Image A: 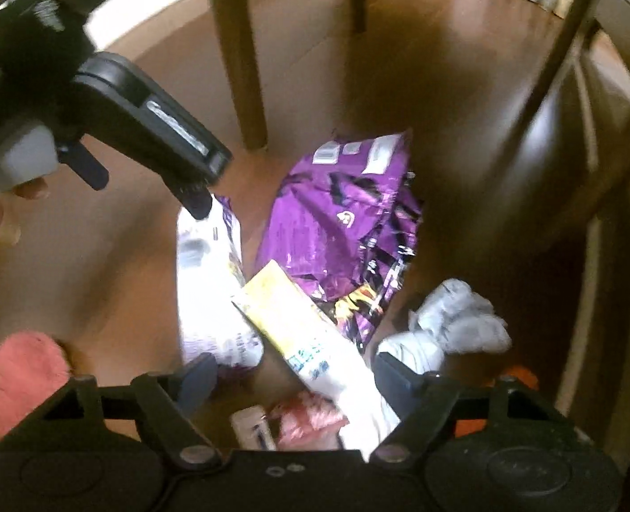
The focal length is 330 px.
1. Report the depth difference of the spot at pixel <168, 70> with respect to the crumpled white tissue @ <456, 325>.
around 26.6 cm
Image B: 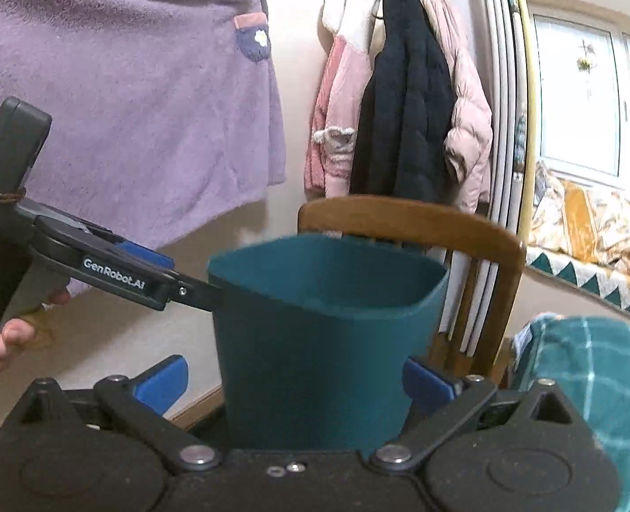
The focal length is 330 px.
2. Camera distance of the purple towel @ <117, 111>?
around 50.3 cm
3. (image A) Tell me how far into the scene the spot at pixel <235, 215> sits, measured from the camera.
around 34.9 cm
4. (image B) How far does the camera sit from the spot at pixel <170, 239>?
around 65.3 cm
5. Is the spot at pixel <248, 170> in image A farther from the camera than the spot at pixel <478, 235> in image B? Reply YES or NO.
NO
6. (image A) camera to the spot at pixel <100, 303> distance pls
around 31.0 cm
